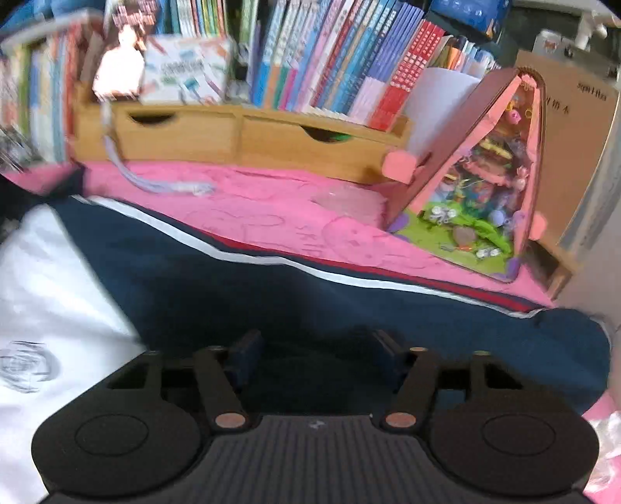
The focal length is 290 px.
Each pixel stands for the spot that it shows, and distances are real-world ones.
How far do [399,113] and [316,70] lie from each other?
15.9cm

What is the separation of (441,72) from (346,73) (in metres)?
0.156

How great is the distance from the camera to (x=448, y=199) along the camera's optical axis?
0.311 meters

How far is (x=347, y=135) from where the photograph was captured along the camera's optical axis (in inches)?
15.38

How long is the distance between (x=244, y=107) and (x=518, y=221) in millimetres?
382

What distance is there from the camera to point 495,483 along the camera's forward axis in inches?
1.28

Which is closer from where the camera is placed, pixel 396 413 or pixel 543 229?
pixel 396 413

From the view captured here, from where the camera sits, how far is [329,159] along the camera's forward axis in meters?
0.404

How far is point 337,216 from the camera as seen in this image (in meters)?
0.308

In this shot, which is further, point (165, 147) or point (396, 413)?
point (165, 147)

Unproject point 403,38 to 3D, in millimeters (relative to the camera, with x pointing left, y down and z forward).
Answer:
(-139, -362, 346)

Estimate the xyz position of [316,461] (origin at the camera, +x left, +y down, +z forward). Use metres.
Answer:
(0.000, 0.036, 0.046)

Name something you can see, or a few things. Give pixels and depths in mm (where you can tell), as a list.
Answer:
- pale cord (156, 185)
- wooden drawer shelf (240, 135): 355 mm
- navy cloth (427, 321)
- pink open toy book (484, 185): 299 mm

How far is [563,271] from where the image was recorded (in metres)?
0.328

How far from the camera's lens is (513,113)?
0.786 ft

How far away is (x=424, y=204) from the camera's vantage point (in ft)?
1.032

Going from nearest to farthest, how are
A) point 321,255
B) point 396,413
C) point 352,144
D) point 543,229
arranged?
point 396,413
point 321,255
point 543,229
point 352,144

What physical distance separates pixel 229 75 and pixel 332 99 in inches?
6.14
